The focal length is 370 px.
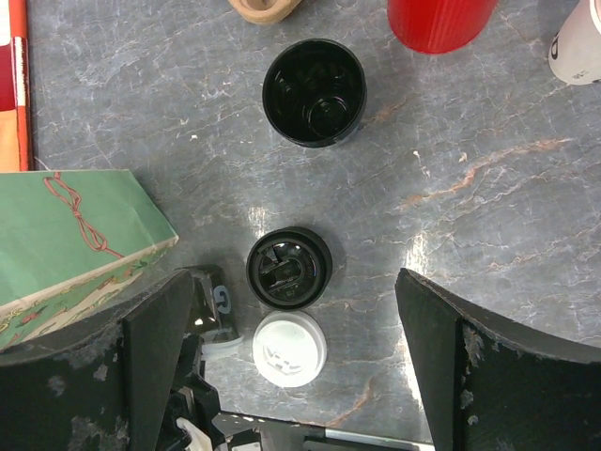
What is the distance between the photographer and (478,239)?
15.28 inches

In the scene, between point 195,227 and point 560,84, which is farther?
point 195,227

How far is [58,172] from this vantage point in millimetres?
356

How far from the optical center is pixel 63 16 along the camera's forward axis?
49.7 centimetres

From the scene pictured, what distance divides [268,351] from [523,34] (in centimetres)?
43.6

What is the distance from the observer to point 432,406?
0.367 ft

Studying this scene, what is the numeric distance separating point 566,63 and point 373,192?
21.0 centimetres

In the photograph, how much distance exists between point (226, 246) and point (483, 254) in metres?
0.294

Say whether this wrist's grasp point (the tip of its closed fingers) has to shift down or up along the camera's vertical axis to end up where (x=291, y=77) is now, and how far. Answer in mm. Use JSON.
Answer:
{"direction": "up", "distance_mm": 159}

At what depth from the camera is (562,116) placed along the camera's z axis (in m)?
0.362

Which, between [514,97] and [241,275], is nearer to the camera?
[514,97]

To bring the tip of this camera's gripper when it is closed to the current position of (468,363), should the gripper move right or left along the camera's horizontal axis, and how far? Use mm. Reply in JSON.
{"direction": "right", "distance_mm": 43}

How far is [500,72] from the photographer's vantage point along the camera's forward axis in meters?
0.373

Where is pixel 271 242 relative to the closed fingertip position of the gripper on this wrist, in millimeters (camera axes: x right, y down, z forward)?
(-26, -3, 236)

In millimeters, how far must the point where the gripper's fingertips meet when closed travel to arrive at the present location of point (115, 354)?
76

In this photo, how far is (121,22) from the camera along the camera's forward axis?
1.561 ft

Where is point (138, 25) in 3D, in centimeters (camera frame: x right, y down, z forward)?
(-20.7, -25.9, 47.0)

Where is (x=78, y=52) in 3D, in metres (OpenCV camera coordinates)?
(-0.300, -0.237, 0.495)

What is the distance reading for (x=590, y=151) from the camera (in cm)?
35.8

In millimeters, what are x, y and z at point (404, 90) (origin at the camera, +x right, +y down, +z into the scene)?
(115, -147, 397)

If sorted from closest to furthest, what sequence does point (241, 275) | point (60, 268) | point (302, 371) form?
point (60, 268) → point (302, 371) → point (241, 275)

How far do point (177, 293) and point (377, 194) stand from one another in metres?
0.315

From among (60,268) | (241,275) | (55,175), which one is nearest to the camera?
(60,268)

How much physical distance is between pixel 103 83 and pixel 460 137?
1.493 ft

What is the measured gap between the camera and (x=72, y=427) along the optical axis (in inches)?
2.78

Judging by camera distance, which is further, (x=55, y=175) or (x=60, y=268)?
(x=55, y=175)

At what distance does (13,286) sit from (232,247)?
234 mm
